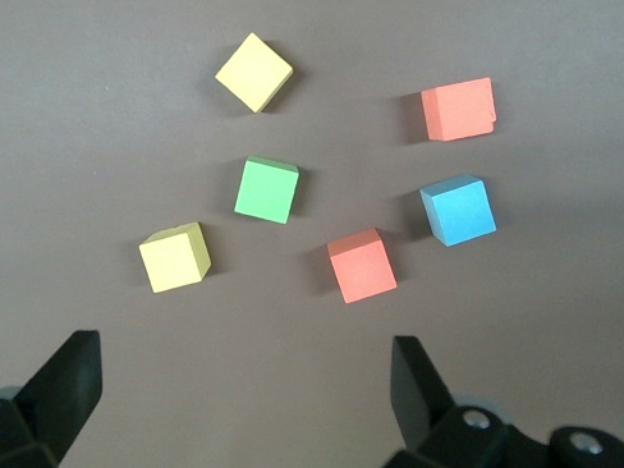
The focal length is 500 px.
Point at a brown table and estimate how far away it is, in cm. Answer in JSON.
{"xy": [18, 15], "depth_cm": 60.7}
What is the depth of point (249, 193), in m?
0.56
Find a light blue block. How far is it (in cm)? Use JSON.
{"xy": [458, 211], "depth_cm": 55.8}
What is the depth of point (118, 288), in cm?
64.6
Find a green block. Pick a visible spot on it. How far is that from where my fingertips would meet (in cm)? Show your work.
Where the fingertips would meet: at (246, 361), depth ~ 16.4 cm
Green block: at (269, 189), depth ~ 56.2 cm
Ahead = object depth - fingertip depth = 56.2 - 16.4 = 39.8 cm
Right of the fingertips ~ 0.1 cm
Down from the fingertips ~ -4.5 cm
Distance = sqrt(ahead**2 + right**2 + down**2) = sqrt(39.8**2 + 0.1**2 + (-4.5)**2) = 40.1 cm
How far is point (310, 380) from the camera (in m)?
0.65
